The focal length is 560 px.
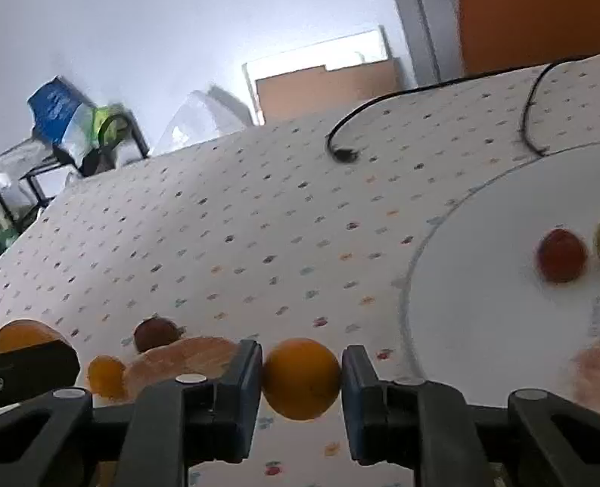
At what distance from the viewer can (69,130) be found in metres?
1.81

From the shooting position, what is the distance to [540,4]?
1.903 feet

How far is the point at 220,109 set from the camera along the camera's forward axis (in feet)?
5.67

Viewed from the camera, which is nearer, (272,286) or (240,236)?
(272,286)

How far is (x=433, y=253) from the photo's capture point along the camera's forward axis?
250mm

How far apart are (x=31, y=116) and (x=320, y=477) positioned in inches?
87.52

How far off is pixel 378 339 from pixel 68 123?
5.938ft

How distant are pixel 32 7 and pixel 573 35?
1883 mm

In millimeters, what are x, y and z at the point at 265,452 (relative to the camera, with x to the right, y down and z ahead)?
(-15, 90, 232)

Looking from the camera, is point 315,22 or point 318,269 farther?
point 315,22

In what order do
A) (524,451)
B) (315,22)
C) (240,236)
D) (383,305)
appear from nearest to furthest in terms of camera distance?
(524,451) → (383,305) → (240,236) → (315,22)

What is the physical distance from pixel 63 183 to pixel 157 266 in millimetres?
1837

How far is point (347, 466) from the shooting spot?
0.698 ft

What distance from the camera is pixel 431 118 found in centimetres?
45.1

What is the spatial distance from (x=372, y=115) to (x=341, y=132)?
34 mm

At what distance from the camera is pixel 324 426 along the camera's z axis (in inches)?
9.21

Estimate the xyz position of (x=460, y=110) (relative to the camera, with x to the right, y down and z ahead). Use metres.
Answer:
(0.133, -0.110, 0.447)

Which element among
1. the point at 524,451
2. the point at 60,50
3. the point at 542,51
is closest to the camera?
the point at 524,451

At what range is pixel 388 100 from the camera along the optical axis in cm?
51.5

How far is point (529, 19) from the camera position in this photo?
58.3 centimetres

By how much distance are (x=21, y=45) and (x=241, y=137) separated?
1.78 meters

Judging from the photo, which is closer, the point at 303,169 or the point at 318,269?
the point at 318,269

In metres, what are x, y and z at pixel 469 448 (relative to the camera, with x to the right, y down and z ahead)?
(0.024, 0.029, 0.074)
